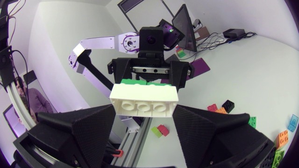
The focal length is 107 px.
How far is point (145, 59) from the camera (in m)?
0.189
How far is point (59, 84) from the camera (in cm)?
108.3
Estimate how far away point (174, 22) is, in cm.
107.7
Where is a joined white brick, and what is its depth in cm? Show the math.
Position in the image: (144, 98)
Endpoints: (109, 99), (177, 102)
Size in pixels = √((177 - 109)² + (102 - 99)²) = 68 px
Actual size ≈ 6.5 cm
Depth = focal length · actual size / size in pixels = 107 · 6.5 / 68 = 10.2 cm
